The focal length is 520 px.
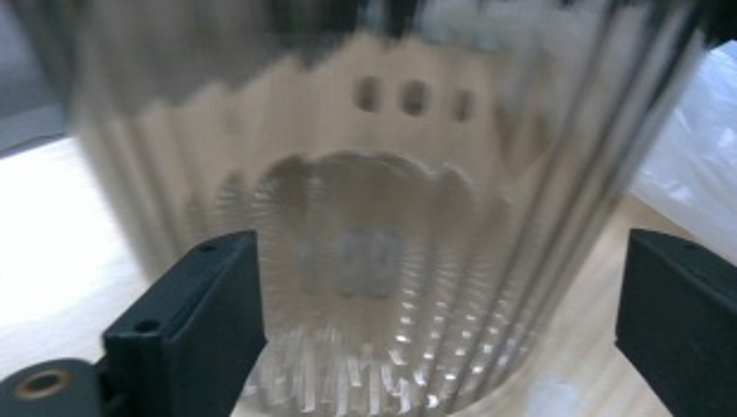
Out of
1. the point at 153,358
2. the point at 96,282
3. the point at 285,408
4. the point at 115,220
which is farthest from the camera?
the point at 115,220

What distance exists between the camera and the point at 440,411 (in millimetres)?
179

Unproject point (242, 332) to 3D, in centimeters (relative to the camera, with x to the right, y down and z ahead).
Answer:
(-2.2, 2.1, 9.0)

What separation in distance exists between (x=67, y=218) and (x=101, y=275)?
45mm

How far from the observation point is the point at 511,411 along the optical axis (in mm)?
186

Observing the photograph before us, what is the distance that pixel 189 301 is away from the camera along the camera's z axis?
7.5 cm

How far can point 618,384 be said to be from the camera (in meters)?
0.20

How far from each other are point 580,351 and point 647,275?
136mm

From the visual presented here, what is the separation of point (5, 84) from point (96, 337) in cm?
172.0

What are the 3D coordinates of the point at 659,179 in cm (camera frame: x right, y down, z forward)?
(17.5, -1.7, 29.9)

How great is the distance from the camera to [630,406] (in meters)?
0.19

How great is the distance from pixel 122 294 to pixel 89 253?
0.103ft

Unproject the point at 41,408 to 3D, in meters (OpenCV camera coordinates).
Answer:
(-0.037, 0.023, 0.060)

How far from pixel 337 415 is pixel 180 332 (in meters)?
0.12

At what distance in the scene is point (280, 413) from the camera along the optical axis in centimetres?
17.8

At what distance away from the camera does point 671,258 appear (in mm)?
81

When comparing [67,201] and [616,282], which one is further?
[67,201]

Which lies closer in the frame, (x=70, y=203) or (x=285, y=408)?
(x=285, y=408)

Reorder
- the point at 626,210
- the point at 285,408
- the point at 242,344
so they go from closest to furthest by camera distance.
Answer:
the point at 242,344
the point at 285,408
the point at 626,210

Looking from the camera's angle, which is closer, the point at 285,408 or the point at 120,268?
the point at 285,408

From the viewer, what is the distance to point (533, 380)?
0.644 feet

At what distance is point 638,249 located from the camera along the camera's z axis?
0.09 meters
